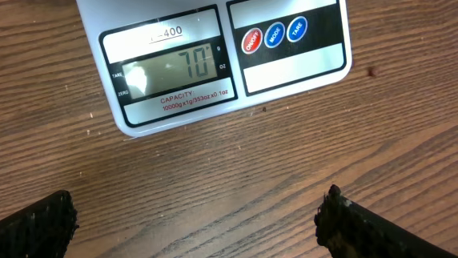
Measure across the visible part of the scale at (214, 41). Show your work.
True span: about 15.1 cm
Edge pixels: (94, 54), (348, 24)
Apparent span = sqrt((348 - 94)^2 + (54 - 24)^2) = 256 px
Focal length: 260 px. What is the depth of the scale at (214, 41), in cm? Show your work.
Depth = focal length * true span / apparent span = 260 * 15.1 / 256 = 15.3 cm
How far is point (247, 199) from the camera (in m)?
0.178
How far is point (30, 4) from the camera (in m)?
0.155
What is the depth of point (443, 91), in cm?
18.9
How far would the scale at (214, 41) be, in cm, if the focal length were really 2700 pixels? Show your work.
Depth = focal length * true span / apparent span = 2700 * 15.1 / 256 = 159.3 cm
